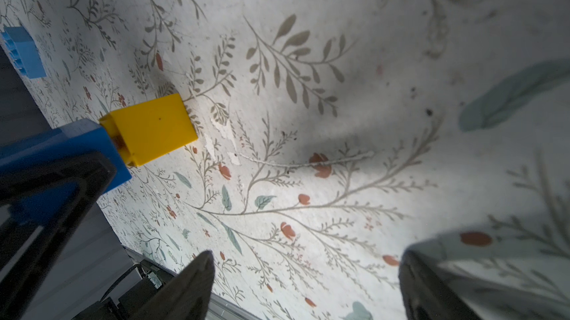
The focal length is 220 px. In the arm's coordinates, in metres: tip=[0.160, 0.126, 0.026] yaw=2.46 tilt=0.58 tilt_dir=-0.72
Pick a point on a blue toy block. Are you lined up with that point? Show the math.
Blue toy block: pixel (78, 137)
Going straight down, the gripper lands at: (335, 227)
Gap right in the image ≈ -0.113 m
Gap up in the image ≈ 0.038 m
Image right, in the arm's axes = (cos(yaw), sin(yaw)) = (cos(2.46), sin(2.46)) = (-0.777, 0.630)
Image up, in the arm's axes = (-sin(yaw), cos(yaw)) = (-0.630, -0.777)
Move = gap right * image right + gap up * image up = -0.113 * (-0.777, 0.630) + 0.038 * (-0.630, -0.777) = (0.064, -0.101) m
Target = tip + move = (0.160, 0.126) + (0.064, -0.101) = (0.224, 0.025) m
Length of the move = sqrt(0.064^2 + (-0.101)^2) = 0.120 m
Lined up (within 0.02 m)? 0.120 >= 0.02, so no
